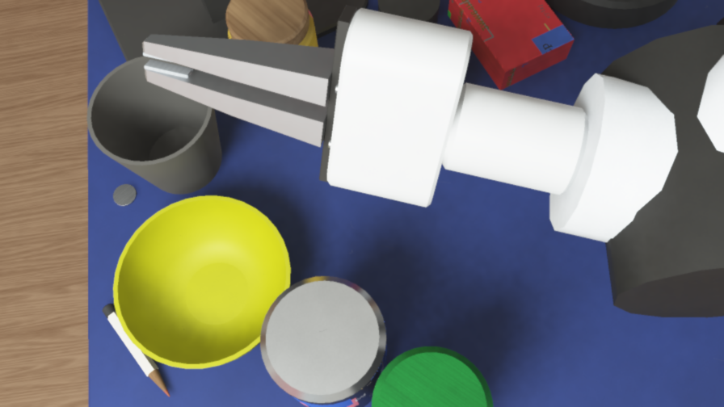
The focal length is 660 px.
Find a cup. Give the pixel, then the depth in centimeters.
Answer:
(154, 130), 54.9 centimeters

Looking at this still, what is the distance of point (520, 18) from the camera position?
55.7cm

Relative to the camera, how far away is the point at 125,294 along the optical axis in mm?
474

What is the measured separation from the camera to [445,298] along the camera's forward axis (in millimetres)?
502

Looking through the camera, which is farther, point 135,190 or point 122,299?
point 135,190

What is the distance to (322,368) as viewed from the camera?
14.90 inches

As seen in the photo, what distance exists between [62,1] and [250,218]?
4.933 ft

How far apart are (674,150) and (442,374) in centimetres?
16.4

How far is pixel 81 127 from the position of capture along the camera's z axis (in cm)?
157.9

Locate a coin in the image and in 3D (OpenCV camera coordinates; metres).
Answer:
[124,195], at (-0.193, -0.007, 0.542)

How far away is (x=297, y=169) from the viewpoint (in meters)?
0.547

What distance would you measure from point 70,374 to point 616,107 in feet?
4.381

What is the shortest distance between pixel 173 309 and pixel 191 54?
22.9 cm

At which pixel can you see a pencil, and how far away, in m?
(136, 354), 0.487 m

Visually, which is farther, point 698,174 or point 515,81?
point 515,81

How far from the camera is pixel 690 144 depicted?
0.301 meters

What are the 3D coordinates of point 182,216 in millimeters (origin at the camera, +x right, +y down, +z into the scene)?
(-135, 9, 498)

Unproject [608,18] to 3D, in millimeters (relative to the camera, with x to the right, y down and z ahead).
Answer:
(210, -158, 567)

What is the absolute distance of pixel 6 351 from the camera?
138.7 cm

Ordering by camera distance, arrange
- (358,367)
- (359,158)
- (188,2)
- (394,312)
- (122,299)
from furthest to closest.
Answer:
(188,2), (394,312), (122,299), (358,367), (359,158)

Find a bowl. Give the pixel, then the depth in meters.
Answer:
(199, 281), 0.510 meters
